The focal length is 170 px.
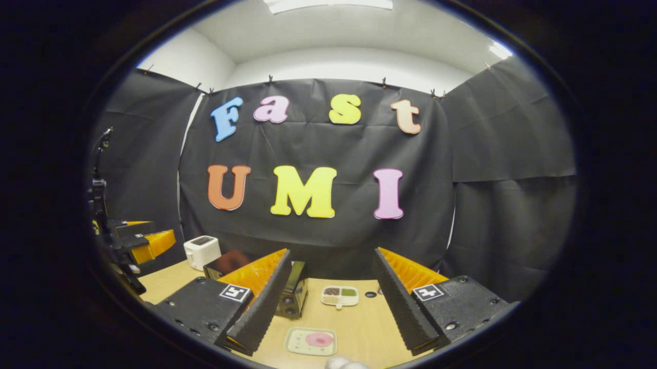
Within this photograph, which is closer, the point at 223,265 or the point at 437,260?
the point at 223,265

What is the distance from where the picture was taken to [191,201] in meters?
0.731

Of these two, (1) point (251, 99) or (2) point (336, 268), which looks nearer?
(2) point (336, 268)

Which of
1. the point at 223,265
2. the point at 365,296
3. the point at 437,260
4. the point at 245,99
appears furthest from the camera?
the point at 245,99

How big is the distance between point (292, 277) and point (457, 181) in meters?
1.024

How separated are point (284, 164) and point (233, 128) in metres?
0.506

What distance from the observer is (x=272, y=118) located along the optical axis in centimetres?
94.3

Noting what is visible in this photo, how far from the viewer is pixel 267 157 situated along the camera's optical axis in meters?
0.908

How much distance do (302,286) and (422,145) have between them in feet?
3.388

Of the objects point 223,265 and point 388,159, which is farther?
point 388,159

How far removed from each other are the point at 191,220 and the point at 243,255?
502mm

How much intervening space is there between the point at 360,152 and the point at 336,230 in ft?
1.622

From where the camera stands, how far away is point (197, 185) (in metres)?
0.765

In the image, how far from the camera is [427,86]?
93.2 cm

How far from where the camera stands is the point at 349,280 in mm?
725

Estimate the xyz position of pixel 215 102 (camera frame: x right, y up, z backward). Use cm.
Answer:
(-84.6, 72.1, -81.3)

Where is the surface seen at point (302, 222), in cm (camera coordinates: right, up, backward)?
(-14.5, -20.7, -84.8)

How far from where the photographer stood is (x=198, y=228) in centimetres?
72.2

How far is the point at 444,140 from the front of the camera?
842 mm

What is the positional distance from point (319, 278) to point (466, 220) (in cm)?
91.3

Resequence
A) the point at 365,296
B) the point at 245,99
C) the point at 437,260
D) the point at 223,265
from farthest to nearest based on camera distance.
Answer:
the point at 245,99, the point at 437,260, the point at 365,296, the point at 223,265

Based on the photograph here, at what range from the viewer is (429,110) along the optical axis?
0.877 meters

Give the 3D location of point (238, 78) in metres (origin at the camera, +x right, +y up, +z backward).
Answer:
(-0.773, 1.062, -0.907)
